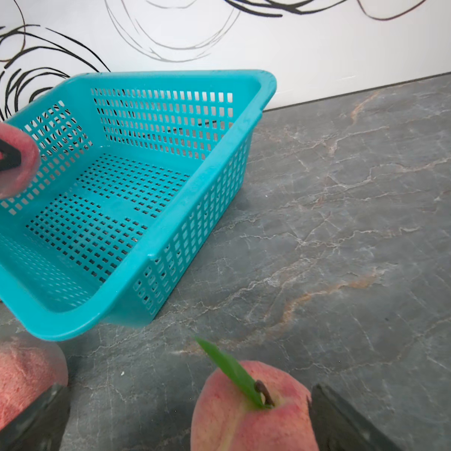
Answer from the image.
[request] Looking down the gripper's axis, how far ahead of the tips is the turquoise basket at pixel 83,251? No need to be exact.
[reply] Approximately 196 mm.
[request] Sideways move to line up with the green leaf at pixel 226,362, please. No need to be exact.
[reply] 17 mm to the right.
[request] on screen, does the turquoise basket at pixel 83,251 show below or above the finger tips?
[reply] Above.
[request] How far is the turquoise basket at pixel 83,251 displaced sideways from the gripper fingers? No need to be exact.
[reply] 130 mm to the left.
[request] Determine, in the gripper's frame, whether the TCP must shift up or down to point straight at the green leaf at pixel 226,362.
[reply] Down.
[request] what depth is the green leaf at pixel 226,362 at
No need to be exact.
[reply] Approximately 123 mm.
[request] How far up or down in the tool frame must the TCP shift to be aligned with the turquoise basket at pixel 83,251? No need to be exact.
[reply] 75 mm down.
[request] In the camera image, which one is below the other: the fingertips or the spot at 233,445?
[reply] The spot at 233,445.
